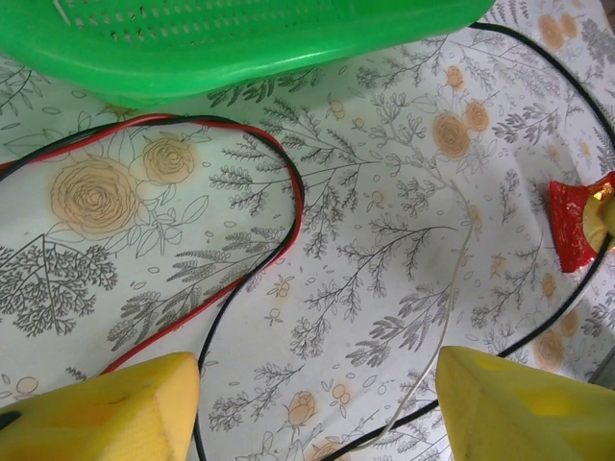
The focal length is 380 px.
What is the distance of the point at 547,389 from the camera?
70 mm

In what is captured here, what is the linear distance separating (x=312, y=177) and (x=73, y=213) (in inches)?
5.34

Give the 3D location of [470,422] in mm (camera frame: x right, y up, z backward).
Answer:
(32, -38, -73)

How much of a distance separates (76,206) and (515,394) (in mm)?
196

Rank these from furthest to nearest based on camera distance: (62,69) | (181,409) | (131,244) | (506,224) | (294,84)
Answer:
(506,224) → (294,84) → (131,244) → (62,69) → (181,409)

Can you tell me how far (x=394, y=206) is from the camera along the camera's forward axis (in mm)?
270

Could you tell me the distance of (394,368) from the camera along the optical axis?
9.79 inches

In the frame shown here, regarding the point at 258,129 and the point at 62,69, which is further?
the point at 258,129

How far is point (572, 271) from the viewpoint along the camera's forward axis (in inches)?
13.45

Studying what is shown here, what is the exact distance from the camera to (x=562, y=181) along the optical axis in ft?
1.198

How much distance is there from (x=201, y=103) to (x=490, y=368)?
20.2 centimetres

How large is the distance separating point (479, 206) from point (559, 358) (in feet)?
0.506

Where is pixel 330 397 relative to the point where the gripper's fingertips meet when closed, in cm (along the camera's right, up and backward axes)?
(1.0, -6.6, -13.2)

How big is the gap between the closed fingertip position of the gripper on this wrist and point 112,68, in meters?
0.102

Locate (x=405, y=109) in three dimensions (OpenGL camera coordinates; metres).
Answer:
(0.074, 0.094, -0.289)

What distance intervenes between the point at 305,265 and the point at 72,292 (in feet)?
0.405

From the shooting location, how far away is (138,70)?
111 mm

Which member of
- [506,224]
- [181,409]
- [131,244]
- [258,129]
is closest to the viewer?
[181,409]

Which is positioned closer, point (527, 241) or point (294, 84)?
point (294, 84)

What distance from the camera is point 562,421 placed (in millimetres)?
59

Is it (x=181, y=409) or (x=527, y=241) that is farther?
(x=527, y=241)

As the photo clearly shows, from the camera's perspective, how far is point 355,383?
9.24 inches

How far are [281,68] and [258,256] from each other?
0.114m

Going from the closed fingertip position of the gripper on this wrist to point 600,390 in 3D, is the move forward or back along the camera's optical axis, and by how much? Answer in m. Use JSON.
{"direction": "back", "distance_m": 0.026}

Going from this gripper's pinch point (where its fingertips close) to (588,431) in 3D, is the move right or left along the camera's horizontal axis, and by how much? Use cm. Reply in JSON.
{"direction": "right", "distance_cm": 4.2}

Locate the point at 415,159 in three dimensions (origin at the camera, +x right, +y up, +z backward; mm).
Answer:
(80, 54, -285)

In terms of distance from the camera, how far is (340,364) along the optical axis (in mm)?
232
